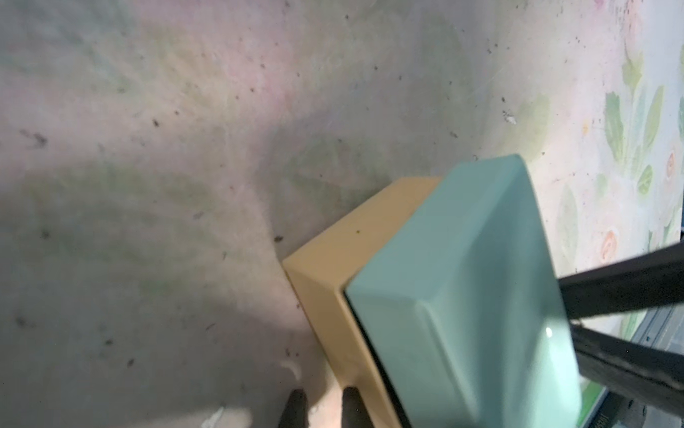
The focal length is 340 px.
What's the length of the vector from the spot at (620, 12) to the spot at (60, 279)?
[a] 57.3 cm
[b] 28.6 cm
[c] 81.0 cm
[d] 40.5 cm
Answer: [b]
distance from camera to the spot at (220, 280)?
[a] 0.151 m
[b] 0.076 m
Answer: [b]
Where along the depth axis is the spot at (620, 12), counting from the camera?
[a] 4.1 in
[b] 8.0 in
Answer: [b]
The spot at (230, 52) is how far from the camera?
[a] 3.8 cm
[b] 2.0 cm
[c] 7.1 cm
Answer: [c]
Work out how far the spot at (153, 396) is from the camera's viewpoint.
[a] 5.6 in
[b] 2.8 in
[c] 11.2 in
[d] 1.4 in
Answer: [b]
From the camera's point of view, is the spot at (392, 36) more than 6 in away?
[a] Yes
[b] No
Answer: [b]
